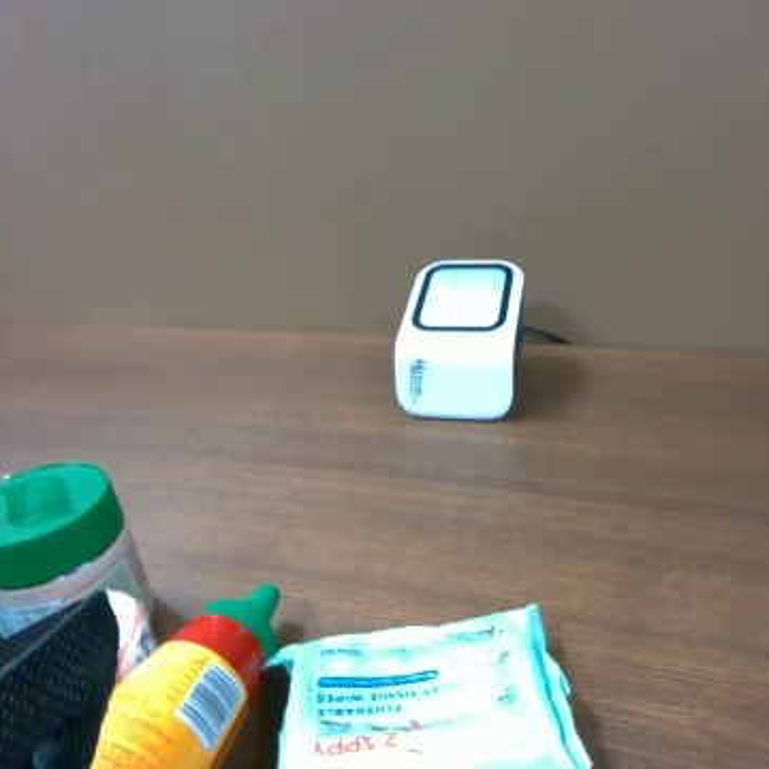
Q1. Suppose a hand passes sideways just in front of the lens, blocking the green ribbed cap @ (37, 526) later than the packet @ (441, 695). From which side, left or right, did it enter?
A1. Right.

Q2. If the image were mirrored left-to-right, which side would the packet @ (441, 695) be on relative to the green ribbed cap @ (37, 526), left or right?
A2. Left.

